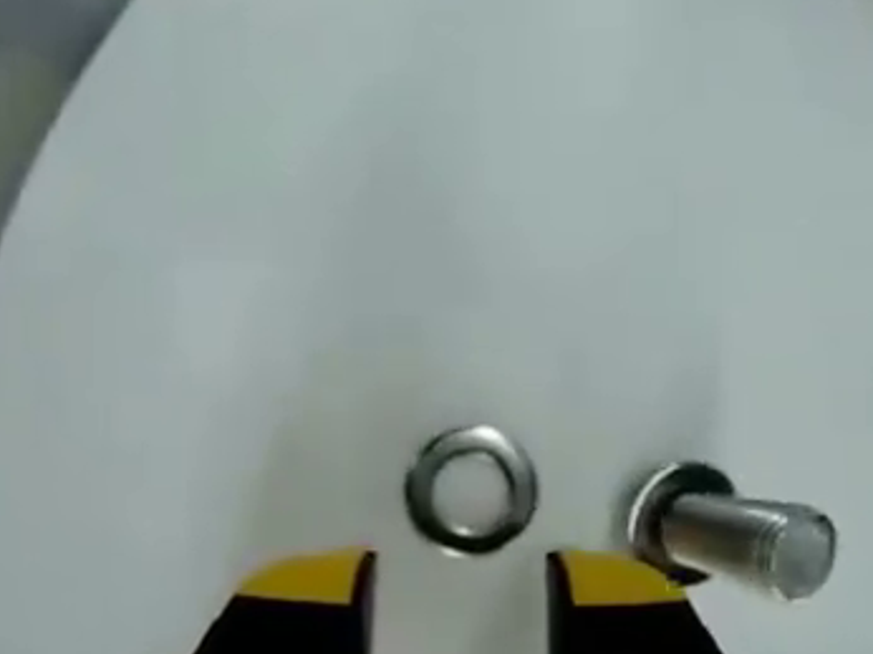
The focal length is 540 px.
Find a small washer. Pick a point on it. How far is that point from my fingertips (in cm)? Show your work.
Where the fingertips would meet: at (457, 563), depth ≈ 12.5 cm
Small washer: at (478, 440), depth ≈ 14.3 cm
Ahead = object depth - fingertip depth = 14.3 - 12.5 = 1.8 cm
Right of the fingertips ≈ 0.6 cm
Down from the fingertips ≈ -2.9 cm
Total distance = √(ahead² + right² + down²) = √(1.8² + 0.6² + (-2.9)²) = 3.5 cm
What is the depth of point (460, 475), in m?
0.141
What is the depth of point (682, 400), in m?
0.145
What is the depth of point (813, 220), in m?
0.160
